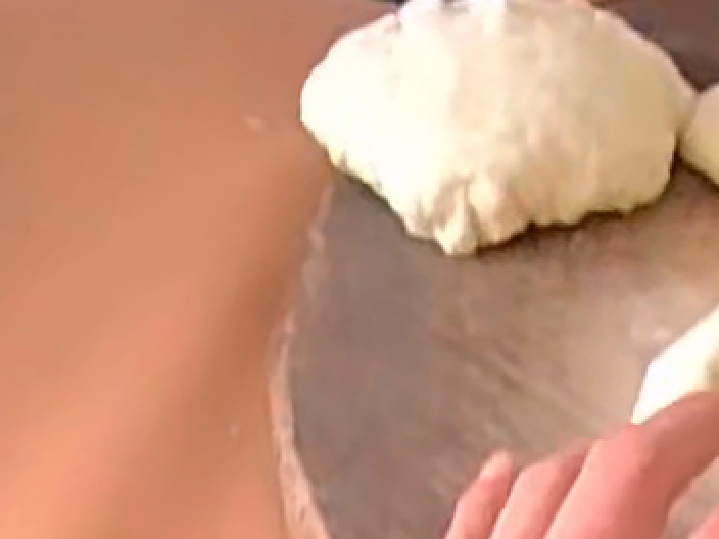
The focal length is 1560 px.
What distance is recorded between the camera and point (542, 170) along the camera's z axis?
44.4 cm

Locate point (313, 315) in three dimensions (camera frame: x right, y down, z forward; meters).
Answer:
(-0.013, 0.013, 0.437)

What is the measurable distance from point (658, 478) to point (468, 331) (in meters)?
0.111

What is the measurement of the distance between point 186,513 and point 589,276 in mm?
132

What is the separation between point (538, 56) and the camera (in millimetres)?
470

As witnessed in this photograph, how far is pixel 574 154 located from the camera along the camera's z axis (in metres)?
0.450

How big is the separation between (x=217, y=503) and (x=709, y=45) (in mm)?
228

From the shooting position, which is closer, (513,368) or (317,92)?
(513,368)

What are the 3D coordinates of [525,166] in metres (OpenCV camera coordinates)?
(0.048, -0.030, 0.444)

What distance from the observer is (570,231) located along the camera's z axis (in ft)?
1.516

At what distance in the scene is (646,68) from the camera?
479mm

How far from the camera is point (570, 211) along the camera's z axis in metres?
0.450

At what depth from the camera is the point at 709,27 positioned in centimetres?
53.5

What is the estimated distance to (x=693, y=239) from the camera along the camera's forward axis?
0.457 metres

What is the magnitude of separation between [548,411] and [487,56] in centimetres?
11.6

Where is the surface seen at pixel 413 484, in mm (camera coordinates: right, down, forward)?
(14, 54, 398)

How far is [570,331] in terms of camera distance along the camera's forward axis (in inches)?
17.06

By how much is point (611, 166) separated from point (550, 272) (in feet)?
0.120

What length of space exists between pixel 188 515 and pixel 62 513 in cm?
3.5
